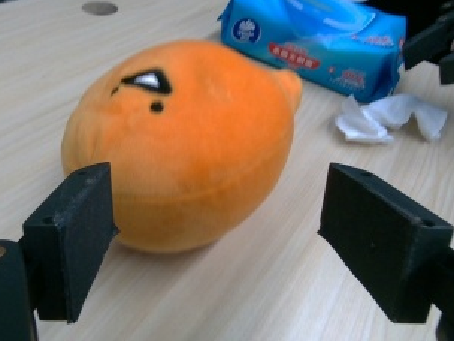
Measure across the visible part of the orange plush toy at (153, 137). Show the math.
Physical size: about 11.1 cm
Edges: (76, 108), (276, 183)
Size in the image = sqrt((276 - 76)^2 + (183 - 108)^2) = 214 px
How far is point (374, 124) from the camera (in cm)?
29.1
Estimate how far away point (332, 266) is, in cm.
21.3
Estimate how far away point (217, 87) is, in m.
0.155
